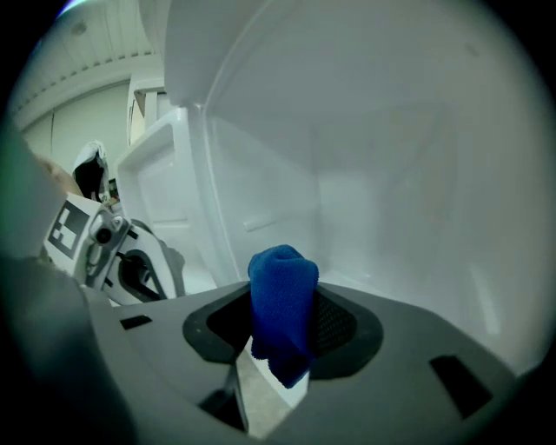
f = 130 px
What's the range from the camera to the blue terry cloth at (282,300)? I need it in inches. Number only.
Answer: 3.1
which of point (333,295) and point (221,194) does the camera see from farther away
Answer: point (221,194)
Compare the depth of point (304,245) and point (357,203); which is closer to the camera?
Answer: point (357,203)
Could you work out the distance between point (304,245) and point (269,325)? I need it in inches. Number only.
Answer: 6.6
